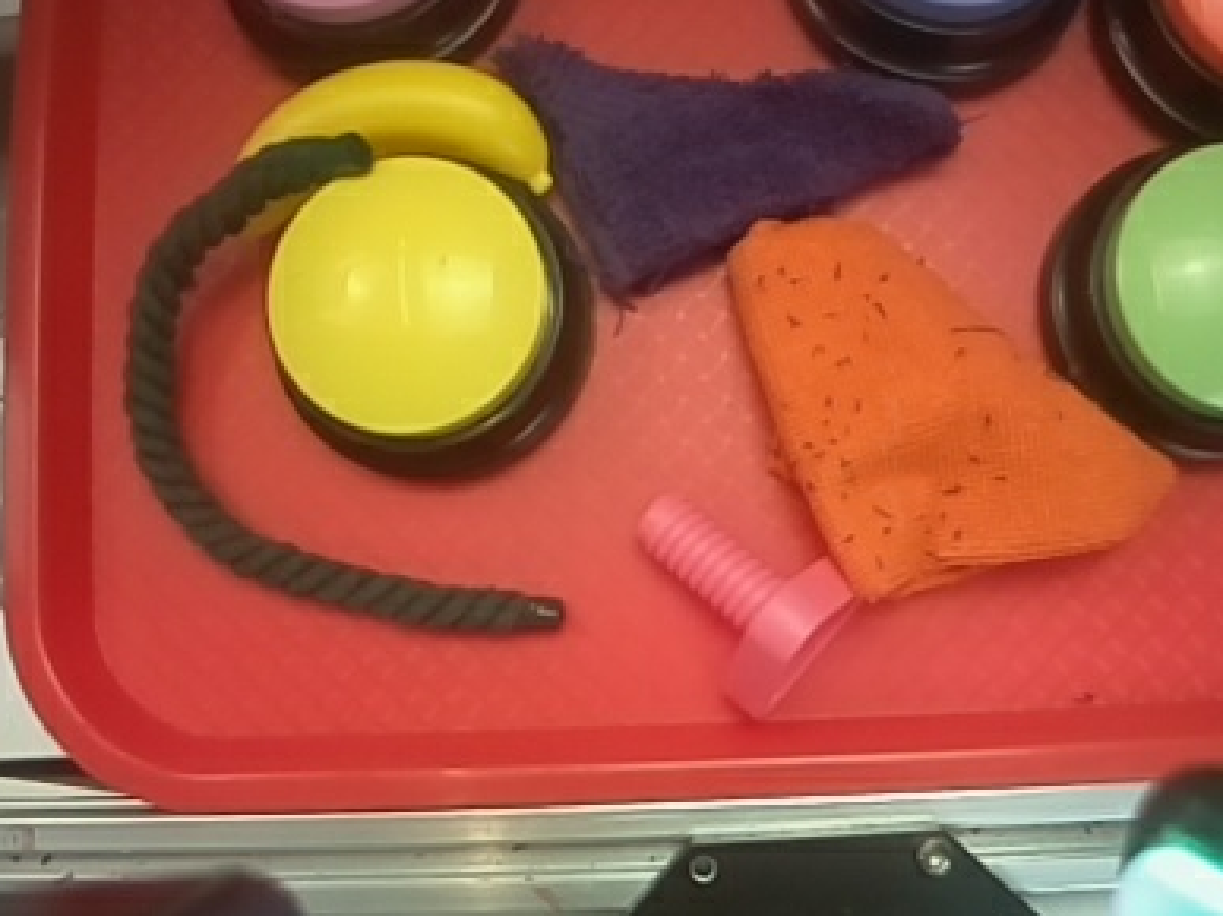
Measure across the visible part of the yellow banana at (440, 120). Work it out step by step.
Physical size ≈ 6.8 cm
Edge pixels: (283, 102), (543, 133)
Apparent size = √((543 - 283)² + (133 - 102)²) = 262 px
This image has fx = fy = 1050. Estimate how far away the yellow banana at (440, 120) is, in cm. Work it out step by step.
Depth = focal length · physical size / apparent size = 1050 · 6.8 / 262 = 27.3 cm
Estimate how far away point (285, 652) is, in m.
0.286
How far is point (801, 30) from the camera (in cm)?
29.5
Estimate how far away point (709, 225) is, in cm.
27.7
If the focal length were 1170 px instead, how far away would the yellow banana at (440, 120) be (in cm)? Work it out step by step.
Depth = focal length · physical size / apparent size = 1170 · 6.8 / 262 = 30.4 cm
